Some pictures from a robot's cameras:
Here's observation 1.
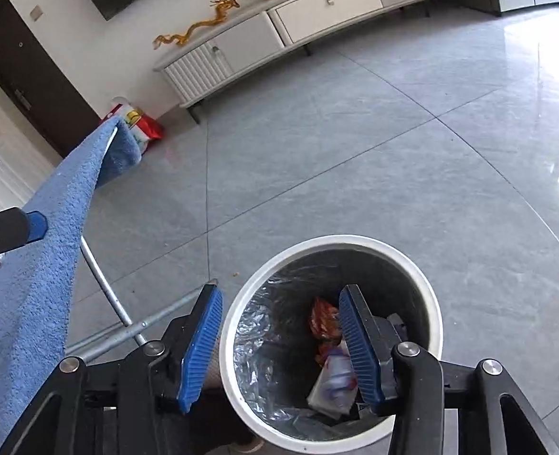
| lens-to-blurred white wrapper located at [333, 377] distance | 0.31 m |
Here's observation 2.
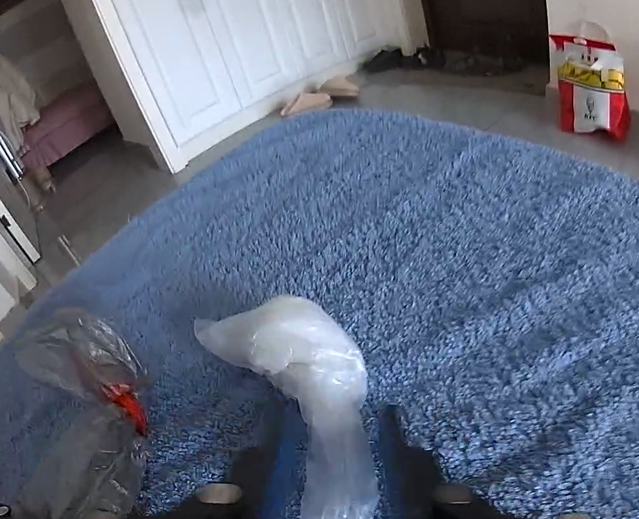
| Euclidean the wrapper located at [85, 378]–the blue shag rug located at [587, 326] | 0.19 m |
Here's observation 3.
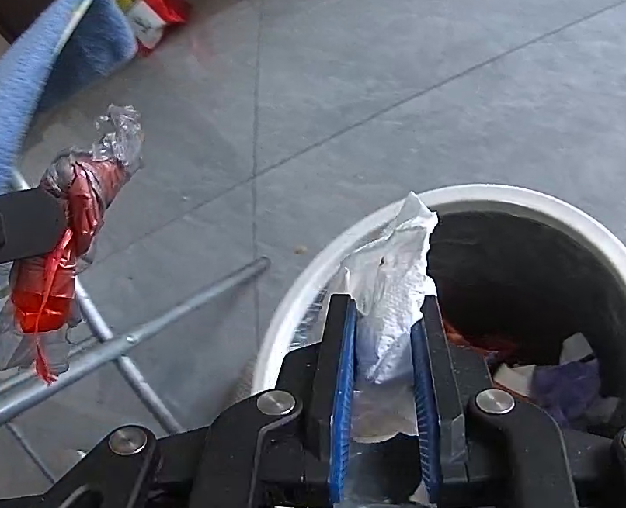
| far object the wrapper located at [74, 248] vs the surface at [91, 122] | the surface at [91, 122] |
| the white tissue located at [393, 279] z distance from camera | 0.10 m |
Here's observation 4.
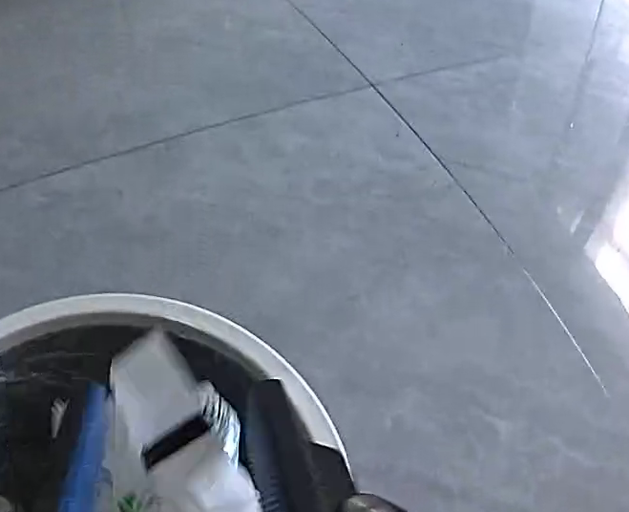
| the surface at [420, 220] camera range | 0.68 m |
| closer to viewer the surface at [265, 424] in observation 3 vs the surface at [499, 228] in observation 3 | the surface at [265, 424] in observation 3 |
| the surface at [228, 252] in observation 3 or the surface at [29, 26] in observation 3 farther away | the surface at [29, 26] in observation 3 |
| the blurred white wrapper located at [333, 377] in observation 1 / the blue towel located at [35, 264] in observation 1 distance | 0.36 m |
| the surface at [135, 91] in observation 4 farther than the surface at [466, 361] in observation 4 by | 0.26 m |
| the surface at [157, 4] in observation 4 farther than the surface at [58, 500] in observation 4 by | 0.93 m |
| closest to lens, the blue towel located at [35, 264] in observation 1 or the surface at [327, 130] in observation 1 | the blue towel located at [35, 264] in observation 1 |
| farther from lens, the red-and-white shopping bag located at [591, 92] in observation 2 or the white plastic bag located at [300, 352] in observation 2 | the red-and-white shopping bag |
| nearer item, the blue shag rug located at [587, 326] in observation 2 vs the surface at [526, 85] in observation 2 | the blue shag rug located at [587, 326] in observation 2 |
